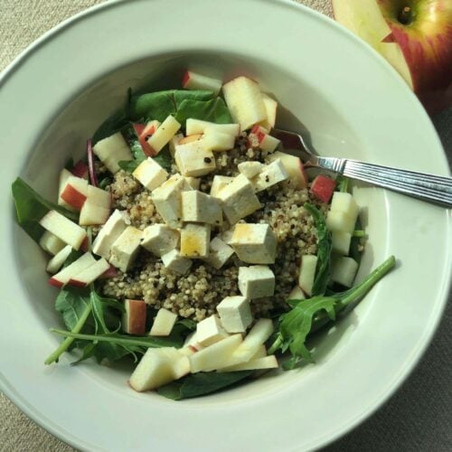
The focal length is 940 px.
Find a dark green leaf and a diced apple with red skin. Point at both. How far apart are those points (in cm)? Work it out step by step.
Dark green leaf: at (202, 384), depth ≈ 51.3 cm
Diced apple with red skin: at (158, 369), depth ≈ 50.9 cm
Gap in the image plane ≈ 2.5 cm
Depth gap = 51.3 - 50.9 = 0.4 cm
Distance = sqrt(gap in the image plane^2 + depth gap^2) = sqrt(2.5^2 + 0.4^2) = 2.5 cm
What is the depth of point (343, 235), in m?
0.53
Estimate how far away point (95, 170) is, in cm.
55.7
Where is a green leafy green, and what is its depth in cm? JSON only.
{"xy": [318, 315], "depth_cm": 51.4}
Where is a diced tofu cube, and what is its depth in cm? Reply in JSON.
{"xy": [171, 200], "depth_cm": 51.4}
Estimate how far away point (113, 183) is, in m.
0.56
